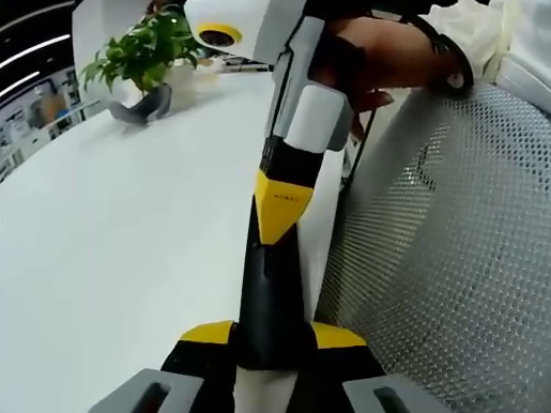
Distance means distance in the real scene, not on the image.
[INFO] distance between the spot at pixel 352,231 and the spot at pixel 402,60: 134 mm
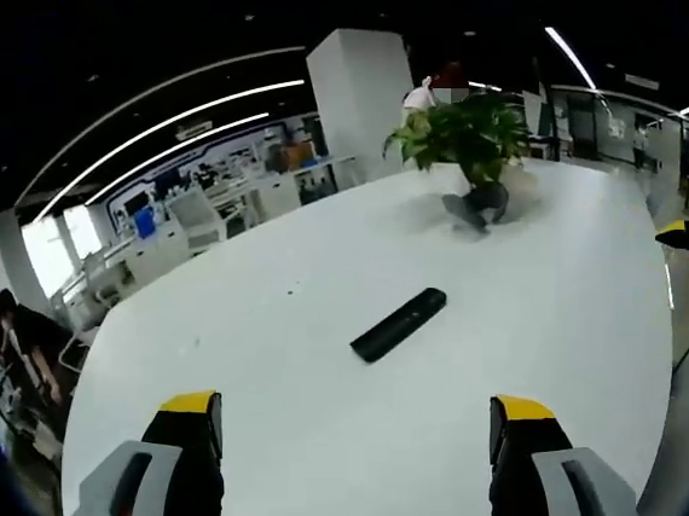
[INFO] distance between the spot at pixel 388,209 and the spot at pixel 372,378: 566 mm
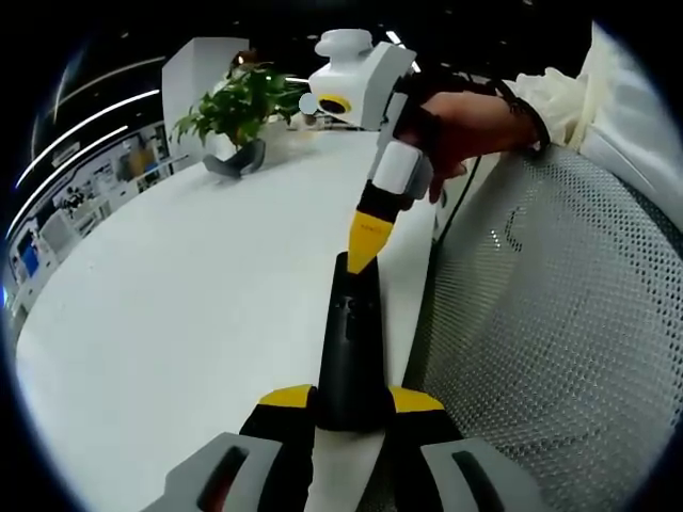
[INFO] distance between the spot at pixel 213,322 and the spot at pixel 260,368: 65 mm
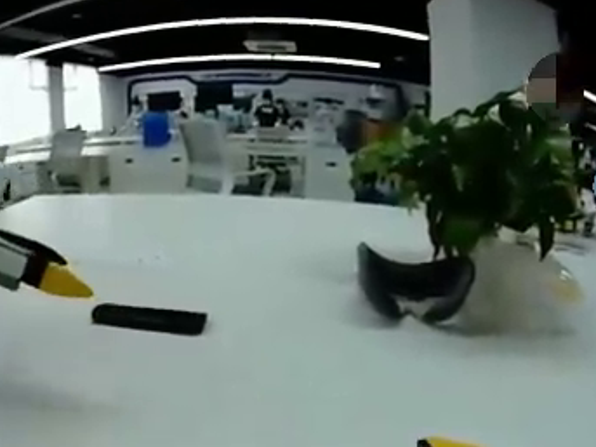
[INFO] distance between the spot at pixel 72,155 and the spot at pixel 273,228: 2300 mm
